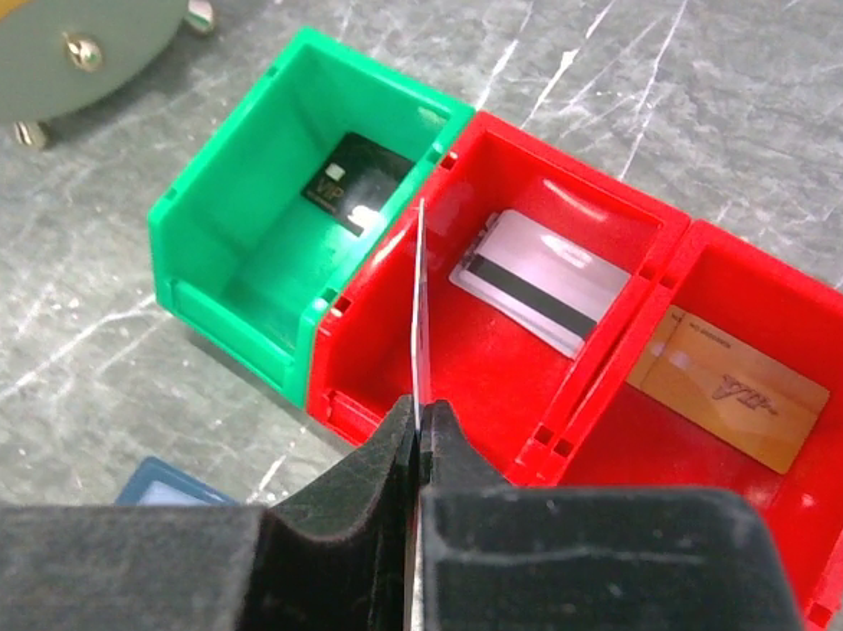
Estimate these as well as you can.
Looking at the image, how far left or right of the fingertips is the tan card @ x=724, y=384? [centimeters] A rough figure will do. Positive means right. 16
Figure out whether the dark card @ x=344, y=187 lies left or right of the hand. left
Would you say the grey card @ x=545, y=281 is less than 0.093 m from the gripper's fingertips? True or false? False
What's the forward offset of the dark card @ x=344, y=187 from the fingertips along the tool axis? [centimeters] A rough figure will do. 24
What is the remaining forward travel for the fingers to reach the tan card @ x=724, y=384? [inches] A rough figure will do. 4
